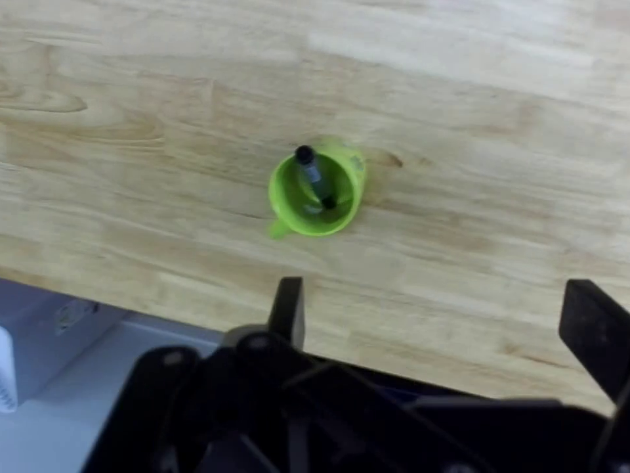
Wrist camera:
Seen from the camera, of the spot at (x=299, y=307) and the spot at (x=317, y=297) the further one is the spot at (x=317, y=297).
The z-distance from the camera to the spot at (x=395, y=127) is 0.52 metres.
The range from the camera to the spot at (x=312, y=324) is 0.63 metres.
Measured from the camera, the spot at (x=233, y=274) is 0.62 metres away.
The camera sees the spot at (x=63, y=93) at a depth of 0.58 metres.
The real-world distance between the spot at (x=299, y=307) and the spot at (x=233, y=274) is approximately 0.49 metres.
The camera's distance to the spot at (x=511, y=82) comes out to 0.48 metres.
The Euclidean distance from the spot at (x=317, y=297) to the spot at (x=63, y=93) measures 0.39 metres.
